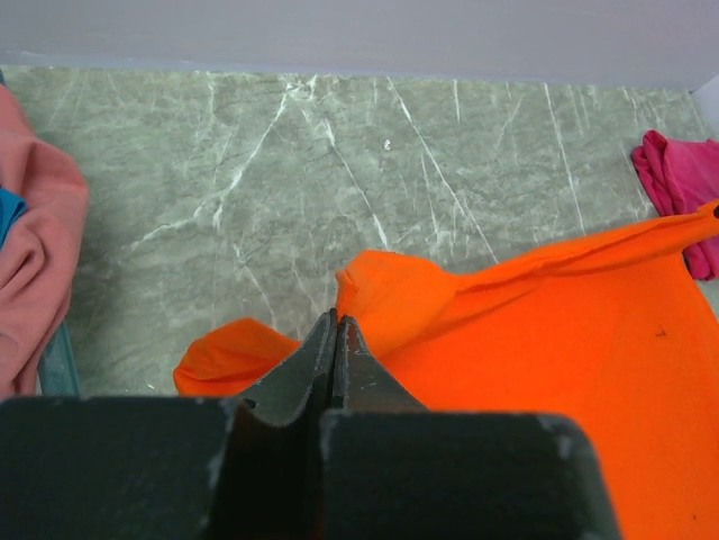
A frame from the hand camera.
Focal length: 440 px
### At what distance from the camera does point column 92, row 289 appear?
306mm

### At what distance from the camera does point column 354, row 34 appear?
430mm

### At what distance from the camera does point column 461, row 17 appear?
449mm

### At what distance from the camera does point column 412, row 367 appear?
361mm

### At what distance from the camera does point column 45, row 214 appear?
218mm

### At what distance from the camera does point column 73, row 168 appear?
245mm

